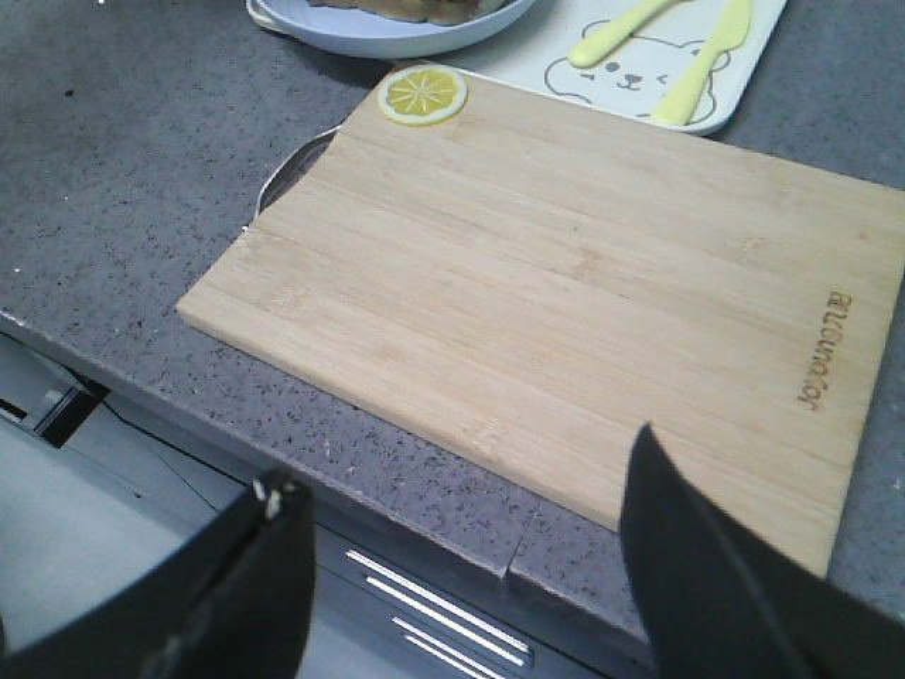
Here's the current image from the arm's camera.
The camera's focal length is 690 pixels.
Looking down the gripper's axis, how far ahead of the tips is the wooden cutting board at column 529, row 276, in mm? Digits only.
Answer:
255
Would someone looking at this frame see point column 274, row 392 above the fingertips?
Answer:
yes
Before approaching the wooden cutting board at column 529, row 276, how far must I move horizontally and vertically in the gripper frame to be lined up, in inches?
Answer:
1.5 to the right; 1.4 down
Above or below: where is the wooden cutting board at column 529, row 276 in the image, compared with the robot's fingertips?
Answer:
above
